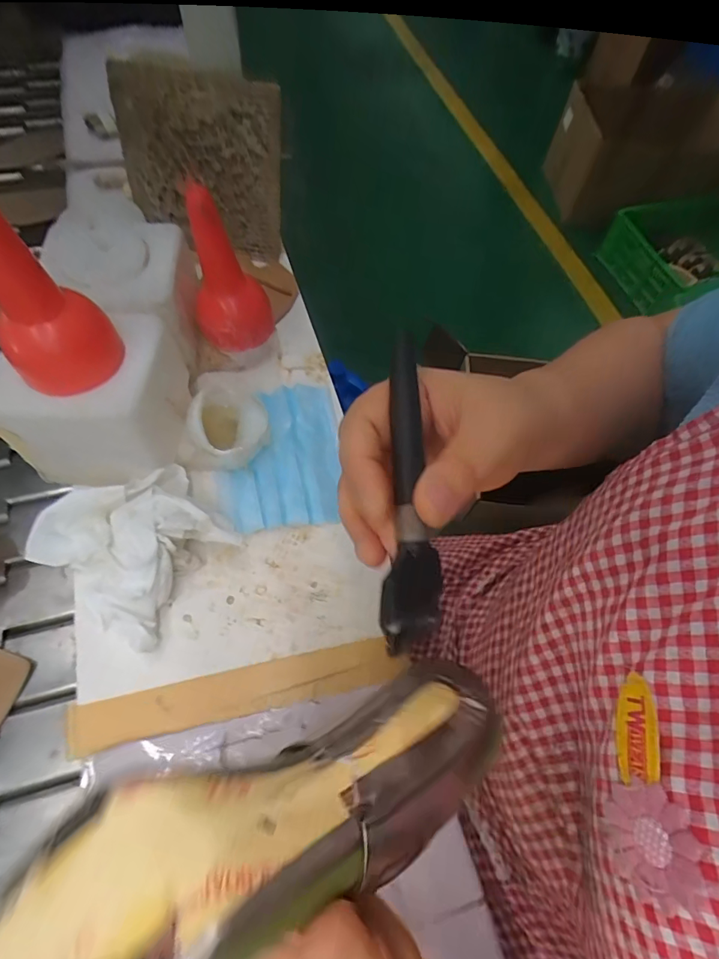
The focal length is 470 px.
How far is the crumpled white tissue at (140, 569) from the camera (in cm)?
37.9
